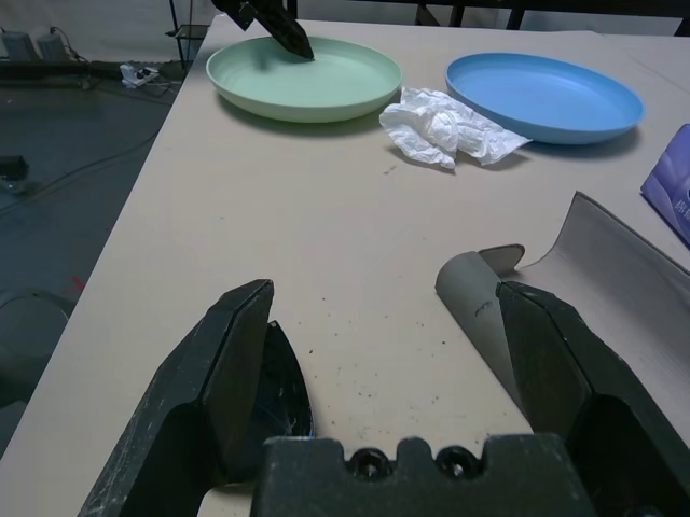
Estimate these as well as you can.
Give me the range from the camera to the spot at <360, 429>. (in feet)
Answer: 0.6
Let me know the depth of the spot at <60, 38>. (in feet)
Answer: 6.7
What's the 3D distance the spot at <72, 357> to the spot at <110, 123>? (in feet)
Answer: 6.7
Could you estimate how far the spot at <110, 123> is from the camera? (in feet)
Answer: 6.2
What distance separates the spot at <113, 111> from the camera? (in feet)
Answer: 6.5
